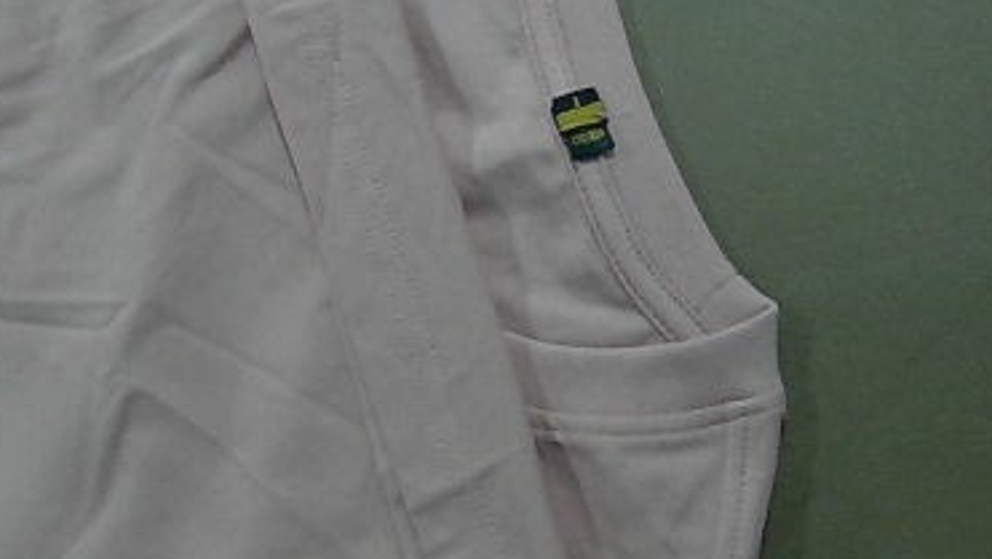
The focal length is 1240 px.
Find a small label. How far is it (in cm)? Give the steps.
Location: (581, 119)
Edge pixels: (572, 91), (594, 157)
Apparent span = √((594 − 572)² + (157 − 91)²) = 70 px
Physical span ≈ 1.7 cm
Distance = focal length × physical span / apparent span = 1240 × 1.7 / 70 = 30.1 cm
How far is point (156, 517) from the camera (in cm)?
31.1
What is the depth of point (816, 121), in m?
0.296
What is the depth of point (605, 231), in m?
0.299
